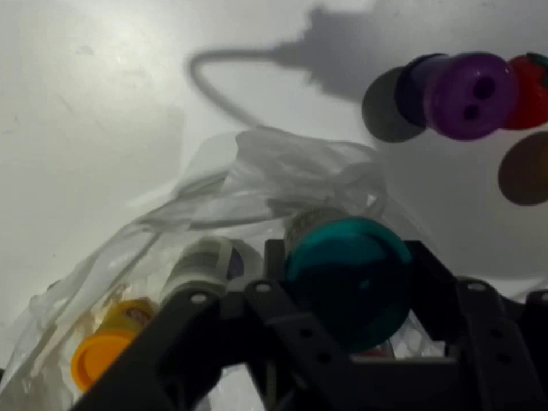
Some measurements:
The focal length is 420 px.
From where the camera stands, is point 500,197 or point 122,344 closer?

point 122,344

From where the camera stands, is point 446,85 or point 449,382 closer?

point 449,382

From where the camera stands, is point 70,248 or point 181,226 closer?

point 181,226

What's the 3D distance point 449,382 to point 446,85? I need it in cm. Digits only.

16.4

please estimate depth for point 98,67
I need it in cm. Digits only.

25.2

